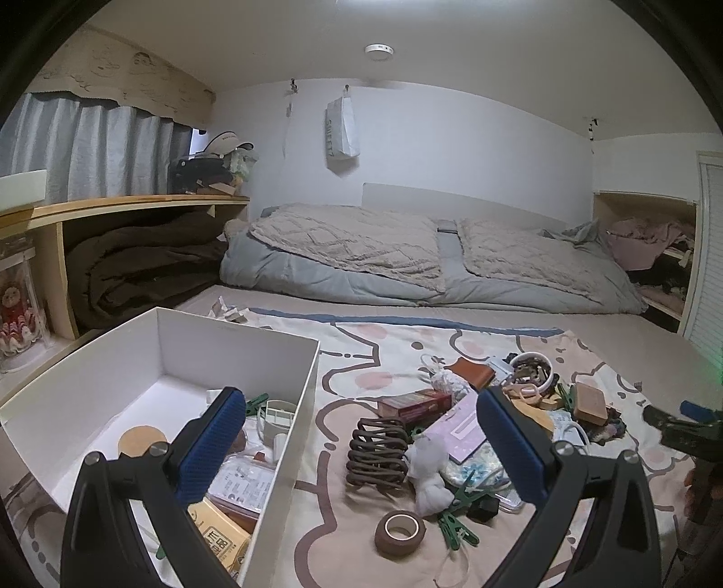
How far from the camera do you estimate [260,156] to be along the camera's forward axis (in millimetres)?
1150

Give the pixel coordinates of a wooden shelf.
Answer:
(112,209)

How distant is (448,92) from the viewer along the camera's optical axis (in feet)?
3.288

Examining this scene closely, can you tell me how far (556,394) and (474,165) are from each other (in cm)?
118.0

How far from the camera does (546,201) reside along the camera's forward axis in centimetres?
117.0

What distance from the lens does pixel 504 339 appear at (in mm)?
594

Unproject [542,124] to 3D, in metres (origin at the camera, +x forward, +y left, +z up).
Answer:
(1.013, -1.005, 1.019)

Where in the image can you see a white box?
[288,408]

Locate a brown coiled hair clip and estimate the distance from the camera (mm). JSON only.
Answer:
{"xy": [378, 452], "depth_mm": 258}

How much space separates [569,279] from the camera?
2.899 ft

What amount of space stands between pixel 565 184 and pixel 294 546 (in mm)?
1800

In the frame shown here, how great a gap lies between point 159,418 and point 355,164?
123.1 centimetres

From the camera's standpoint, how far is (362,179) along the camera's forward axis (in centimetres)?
118.8

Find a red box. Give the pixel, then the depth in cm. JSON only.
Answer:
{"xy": [413, 403], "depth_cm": 33.4}

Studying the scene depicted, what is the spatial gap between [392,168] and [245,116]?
79.9cm

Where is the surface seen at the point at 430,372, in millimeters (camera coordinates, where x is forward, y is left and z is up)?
(469, -127, -108)

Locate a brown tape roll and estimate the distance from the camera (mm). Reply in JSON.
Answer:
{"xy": [400, 533], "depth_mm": 180}

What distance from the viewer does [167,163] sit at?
879mm

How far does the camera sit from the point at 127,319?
1.434 ft

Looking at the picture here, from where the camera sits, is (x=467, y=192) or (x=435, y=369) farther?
(x=467, y=192)

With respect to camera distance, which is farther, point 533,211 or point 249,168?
point 533,211

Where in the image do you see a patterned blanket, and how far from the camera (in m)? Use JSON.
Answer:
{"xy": [371, 348], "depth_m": 0.549}

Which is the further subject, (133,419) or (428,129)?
(428,129)
